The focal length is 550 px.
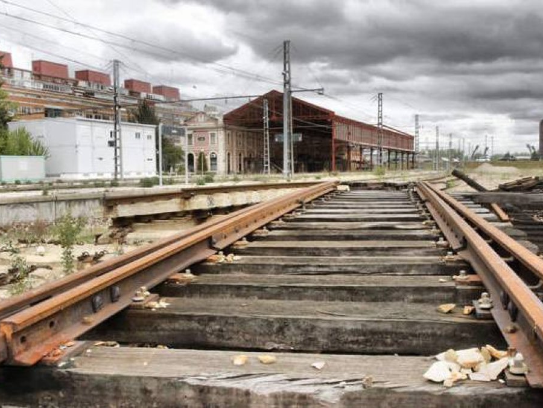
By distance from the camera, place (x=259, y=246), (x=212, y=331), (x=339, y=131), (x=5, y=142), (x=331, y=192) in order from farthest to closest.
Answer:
(x=339, y=131) → (x=5, y=142) → (x=331, y=192) → (x=259, y=246) → (x=212, y=331)

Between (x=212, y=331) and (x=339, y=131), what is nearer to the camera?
(x=212, y=331)

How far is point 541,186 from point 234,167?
50.7 m

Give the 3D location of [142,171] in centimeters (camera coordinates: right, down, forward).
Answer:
(-1247, -316, 5320)

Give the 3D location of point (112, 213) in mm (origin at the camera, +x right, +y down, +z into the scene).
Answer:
(-3420, 207, 11836)

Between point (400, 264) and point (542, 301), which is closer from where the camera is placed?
point (542, 301)

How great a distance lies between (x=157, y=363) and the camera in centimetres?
210

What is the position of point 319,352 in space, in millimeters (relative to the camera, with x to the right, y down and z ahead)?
(223, 690, 2537)

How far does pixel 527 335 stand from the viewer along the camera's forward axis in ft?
6.97

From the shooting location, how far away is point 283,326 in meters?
2.57

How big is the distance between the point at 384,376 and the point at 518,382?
441 millimetres

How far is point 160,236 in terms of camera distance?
11.0m

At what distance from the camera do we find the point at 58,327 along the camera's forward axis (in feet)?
7.82

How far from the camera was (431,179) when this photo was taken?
28.3m

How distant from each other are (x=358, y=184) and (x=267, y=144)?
2133cm

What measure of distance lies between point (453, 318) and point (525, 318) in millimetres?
389

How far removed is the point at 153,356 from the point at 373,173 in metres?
43.3

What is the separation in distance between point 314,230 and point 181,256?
2345 mm

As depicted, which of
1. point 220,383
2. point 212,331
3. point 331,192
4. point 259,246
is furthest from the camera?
point 331,192

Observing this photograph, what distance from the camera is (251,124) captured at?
65434 millimetres

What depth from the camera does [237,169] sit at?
225 feet

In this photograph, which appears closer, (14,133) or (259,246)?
(259,246)

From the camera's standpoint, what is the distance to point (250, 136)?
70881mm
